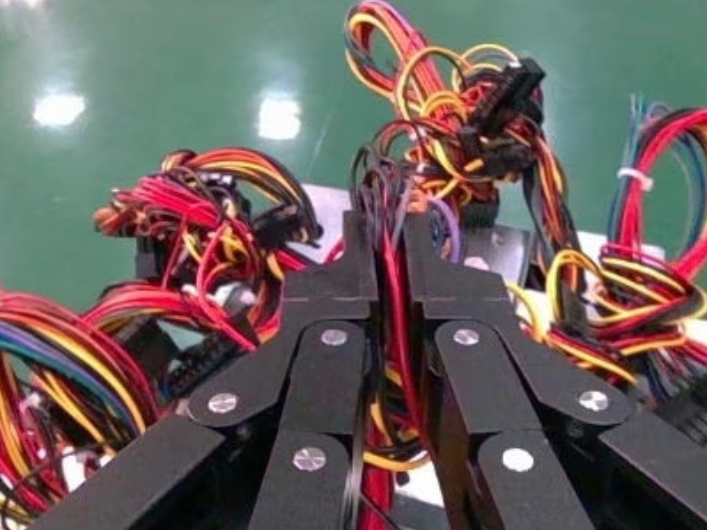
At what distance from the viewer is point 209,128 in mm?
2200

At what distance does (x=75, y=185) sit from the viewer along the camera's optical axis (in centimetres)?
201.6

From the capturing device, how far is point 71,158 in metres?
2.096

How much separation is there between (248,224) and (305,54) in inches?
90.47

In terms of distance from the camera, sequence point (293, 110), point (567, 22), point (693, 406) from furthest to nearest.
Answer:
point (567, 22) → point (293, 110) → point (693, 406)

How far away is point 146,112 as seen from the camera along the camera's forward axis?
2.264m

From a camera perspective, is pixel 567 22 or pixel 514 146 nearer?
pixel 514 146

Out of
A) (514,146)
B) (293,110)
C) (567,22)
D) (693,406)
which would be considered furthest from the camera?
(567,22)

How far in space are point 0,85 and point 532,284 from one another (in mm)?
2408

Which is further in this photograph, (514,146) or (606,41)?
(606,41)

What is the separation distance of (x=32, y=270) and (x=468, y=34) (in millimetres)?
1649

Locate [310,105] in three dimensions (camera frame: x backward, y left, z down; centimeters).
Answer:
(-229.0, 12.9, -47.7)

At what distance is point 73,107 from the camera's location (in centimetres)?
228.9

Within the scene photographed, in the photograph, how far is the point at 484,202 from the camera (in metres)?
0.388

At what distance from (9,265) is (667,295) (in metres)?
1.762

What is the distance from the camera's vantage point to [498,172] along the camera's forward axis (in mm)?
376

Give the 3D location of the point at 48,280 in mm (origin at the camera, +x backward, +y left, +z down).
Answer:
(-1755, 699, 36)

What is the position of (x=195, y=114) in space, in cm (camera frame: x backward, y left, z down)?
(-226.3, 46.9, -44.7)

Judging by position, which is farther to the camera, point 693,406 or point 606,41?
point 606,41

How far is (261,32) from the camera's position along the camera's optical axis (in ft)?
8.658

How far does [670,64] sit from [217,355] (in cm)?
251.5

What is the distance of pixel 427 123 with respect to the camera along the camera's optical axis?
36.9 centimetres

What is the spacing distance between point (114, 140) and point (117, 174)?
0.163 metres
